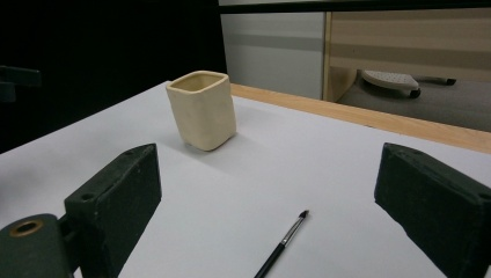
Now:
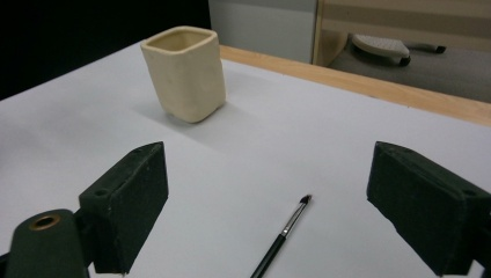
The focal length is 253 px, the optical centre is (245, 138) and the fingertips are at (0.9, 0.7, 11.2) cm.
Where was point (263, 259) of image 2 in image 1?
[263, 266]
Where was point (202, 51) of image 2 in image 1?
[215, 90]
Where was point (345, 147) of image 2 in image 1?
[343, 170]
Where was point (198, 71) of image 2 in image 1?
[212, 106]
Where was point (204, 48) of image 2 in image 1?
[217, 88]
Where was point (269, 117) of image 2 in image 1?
[274, 145]
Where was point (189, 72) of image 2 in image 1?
[205, 108]
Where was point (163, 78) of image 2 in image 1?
[184, 113]
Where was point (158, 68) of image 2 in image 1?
[179, 105]
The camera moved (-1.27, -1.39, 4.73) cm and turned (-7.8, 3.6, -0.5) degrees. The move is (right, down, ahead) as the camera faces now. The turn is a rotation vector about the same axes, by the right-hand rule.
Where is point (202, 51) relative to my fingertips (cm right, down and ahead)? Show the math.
Same point in image 1: (215, 90)
Lens distortion: small
Corrected for the turn = (215, 90) rotated by (7.8, -3.6, 0.5) degrees = (198, 52)
Shift in x = 198 - 202 = -4 px, too small to triangulate
Estimated depth ≈ 30.4 cm
Right of the camera = (x - centre x) * depth / focal length = (202 - 245) * 30.4 / 253 = -5.2 cm
Down from the camera = (y - centre y) * depth / focal length = (51 - 138) * 30.4 / 253 = -10.5 cm
From the fingertips = (right, down, depth) - fingertips = (-5.2, -10.5, 30.4) - (0.9, 0.7, 11.2) = (-6.1, -11.2, 19.2) cm
Is that point where the fingertips would close? no
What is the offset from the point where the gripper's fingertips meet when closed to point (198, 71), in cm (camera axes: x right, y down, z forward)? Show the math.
Same point in image 1: (212, 106)
Lens distortion: small
Corrected for the turn = (212, 106) rotated by (7.8, -3.6, 0.5) degrees = (195, 69)
Shift in x = 195 - 198 = -3 px, too small to triangulate
Estimated depth ≈ 31.1 cm
Right of the camera = (x - centre x) * depth / focal length = (198 - 245) * 31.1 / 253 = -5.8 cm
Down from the camera = (y - centre y) * depth / focal length = (71 - 138) * 31.1 / 253 = -8.2 cm
From the fingertips = (right, down, depth) - fingertips = (-5.8, -8.2, 31.1) - (0.9, 0.7, 11.2) = (-6.7, -8.9, 19.9) cm
Is that point where the fingertips would close? no
